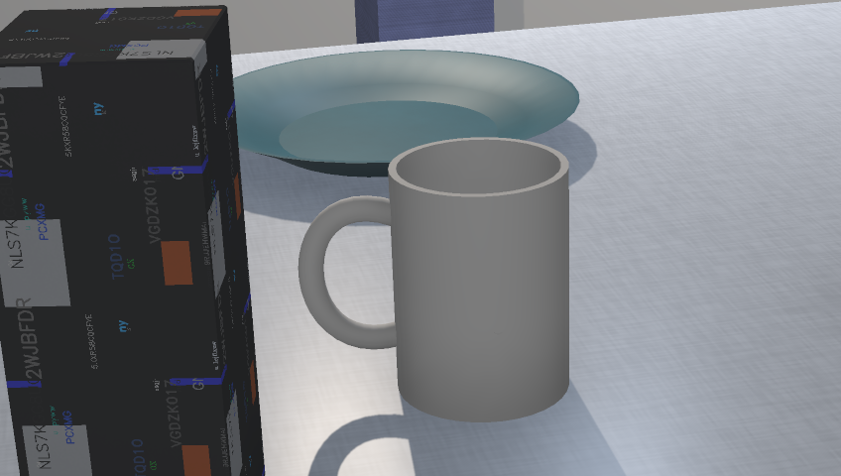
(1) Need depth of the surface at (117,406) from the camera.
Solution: Looking through the camera, the surface at (117,406) is about 49.4 cm away.
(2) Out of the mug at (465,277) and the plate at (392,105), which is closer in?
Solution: Of the mug at (465,277) and the plate at (392,105), nearest the camera position is the mug.
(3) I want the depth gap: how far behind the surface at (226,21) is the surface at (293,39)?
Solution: Along the optical axis, the surface at (293,39) is offset behind the surface at (226,21) by 331.2 cm.
